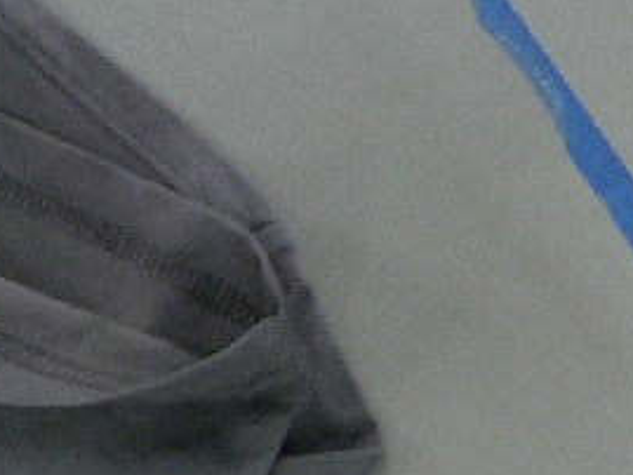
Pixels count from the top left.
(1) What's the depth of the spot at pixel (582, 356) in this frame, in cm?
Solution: Around 28.9cm.
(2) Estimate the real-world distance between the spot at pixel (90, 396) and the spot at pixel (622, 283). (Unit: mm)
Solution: roughly 140mm
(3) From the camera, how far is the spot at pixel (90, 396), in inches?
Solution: Depth: 11.3in.
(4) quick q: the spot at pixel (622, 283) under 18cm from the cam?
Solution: no
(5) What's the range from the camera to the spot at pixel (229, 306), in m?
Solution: It's roughly 0.288m from the lens.
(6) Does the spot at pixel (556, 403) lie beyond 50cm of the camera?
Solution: no
